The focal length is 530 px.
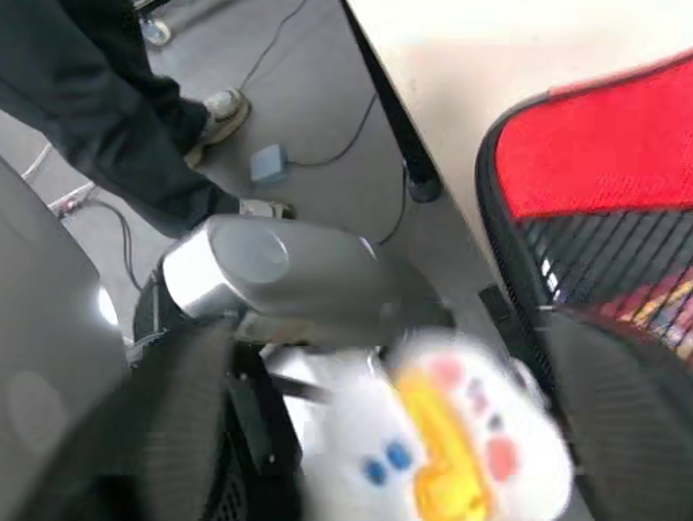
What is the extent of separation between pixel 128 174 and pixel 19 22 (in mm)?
268

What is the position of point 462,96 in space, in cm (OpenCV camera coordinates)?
(4.9, -7.0, 22.9)

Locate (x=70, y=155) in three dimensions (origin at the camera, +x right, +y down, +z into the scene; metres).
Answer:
(-0.429, -0.164, 0.813)

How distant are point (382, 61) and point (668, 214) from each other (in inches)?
5.42

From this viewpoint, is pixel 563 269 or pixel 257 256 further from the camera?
pixel 257 256

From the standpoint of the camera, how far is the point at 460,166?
0.22 m

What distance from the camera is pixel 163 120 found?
3.267 feet

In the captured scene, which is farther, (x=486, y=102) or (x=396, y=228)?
(x=396, y=228)

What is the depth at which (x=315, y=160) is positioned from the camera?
1052 mm

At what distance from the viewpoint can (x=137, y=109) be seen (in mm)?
820

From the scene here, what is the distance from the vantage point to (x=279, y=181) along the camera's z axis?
1.06 m

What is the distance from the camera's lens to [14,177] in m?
0.23

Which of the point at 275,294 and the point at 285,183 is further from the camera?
the point at 285,183

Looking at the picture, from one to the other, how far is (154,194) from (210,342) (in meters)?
0.86

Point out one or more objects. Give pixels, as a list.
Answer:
- plush charm (438,458)

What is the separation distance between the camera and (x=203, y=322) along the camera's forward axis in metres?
0.10

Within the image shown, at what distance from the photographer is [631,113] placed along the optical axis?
0.644 feet

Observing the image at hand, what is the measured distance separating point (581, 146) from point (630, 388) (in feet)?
0.45
